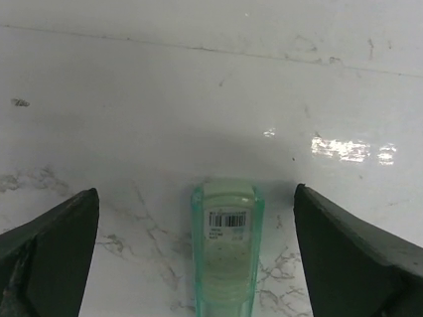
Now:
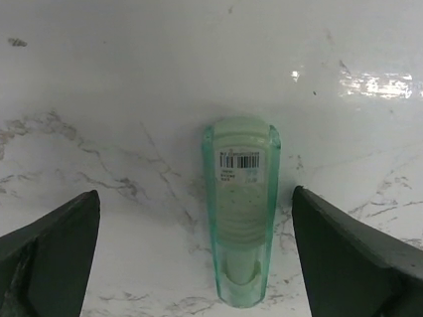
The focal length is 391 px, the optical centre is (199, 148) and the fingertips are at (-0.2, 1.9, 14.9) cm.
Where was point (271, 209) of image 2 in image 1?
[254, 266]
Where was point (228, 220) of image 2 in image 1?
[214, 277]
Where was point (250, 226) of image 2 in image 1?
[234, 282]
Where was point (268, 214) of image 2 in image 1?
[251, 271]
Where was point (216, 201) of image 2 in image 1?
[203, 258]
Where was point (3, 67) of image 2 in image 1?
[3, 124]
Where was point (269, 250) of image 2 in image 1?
[251, 307]
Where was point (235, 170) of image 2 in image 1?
[223, 229]
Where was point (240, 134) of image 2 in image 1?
[229, 195]
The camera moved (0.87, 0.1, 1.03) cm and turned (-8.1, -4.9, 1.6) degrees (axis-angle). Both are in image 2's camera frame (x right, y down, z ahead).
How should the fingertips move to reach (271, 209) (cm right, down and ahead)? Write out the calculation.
In image 1: (254, 266)
Lens distortion: small
With the camera's turn undone = (254, 266) rotated by (8.1, 4.9, -1.6) degrees = (289, 207)
Disparity in x = 289 − 271 = 18 px
Pixels from centre = 289 − 199 = 90 px
Depth = (focal length × move right − pixels from centre × move ahead) ÷ disparity = (391 × 0.87 − 90 × 1.03) ÷ 18 = (340.17 − 92.7) ÷ 18 = 247.47 ÷ 18 = 13.7 cm
Right of the camera = (x − centre x) × depth ÷ focal length = (271 − 199) × 13.7 ÷ 391 = 2.5 cm
Down from the camera = (y − centre y) × depth ÷ focal length = (209 − 148) × 13.7 ÷ 391 = 2.1 cm
From the fingertips = (right, down, depth) − fingertips = (2.5, 2.1, 13.7) − (-0.2, 1.9, 14.9) = (2.7, 0.2, -1.2) cm
Is that point where the fingertips would close? maybe
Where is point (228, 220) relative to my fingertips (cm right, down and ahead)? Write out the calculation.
In image 1: (214, 277)
Lens distortion: small
With the camera's turn undone = (214, 277) rotated by (8.1, 4.9, -1.6) degrees = (249, 218)
Disparity in x = 249 − 228 = 21 px
Pixels from centre = 249 − 199 = 50 px
Depth = (focal length × move right − pixels from centre × move ahead) ÷ disparity = (391 × 0.87 − 50 × 1.03) ÷ 21 = (340.17 − 51.5) ÷ 21 = 288.67 ÷ 21 = 13.7 cm
Right of the camera = (x − centre x) × depth ÷ focal length = (228 − 199) × 13.7 ÷ 391 = 1.0 cm
Down from the camera = (y − centre y) × depth ÷ focal length = (220 − 148) × 13.7 ÷ 391 = 2.5 cm
From the fingertips = (right, down, depth) − fingertips = (1.0, 2.5, 13.7) − (-0.2, 1.9, 14.9) = (1.2, 0.6, -1.2) cm
Is that point where the fingertips would close? yes
